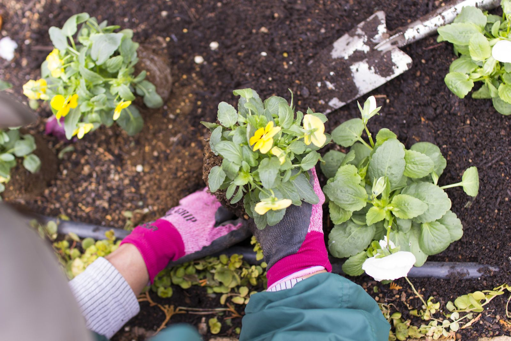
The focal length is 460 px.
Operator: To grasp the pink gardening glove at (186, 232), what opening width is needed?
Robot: 86 millimetres
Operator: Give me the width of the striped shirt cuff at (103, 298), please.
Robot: 94 millimetres
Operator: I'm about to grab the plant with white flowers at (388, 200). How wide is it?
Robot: 215 millimetres
